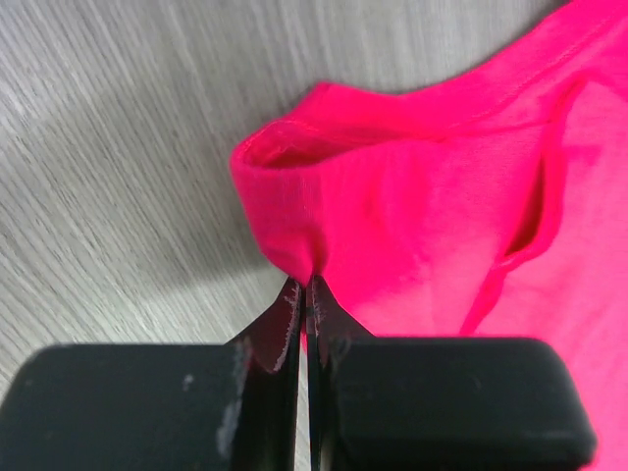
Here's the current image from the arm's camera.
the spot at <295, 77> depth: 13.2cm.
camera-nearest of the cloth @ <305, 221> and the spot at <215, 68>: The spot at <215, 68>.
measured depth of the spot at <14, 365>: 13.4cm.
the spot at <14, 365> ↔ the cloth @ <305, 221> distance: 11.5cm.
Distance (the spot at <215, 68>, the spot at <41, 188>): 6.5cm.
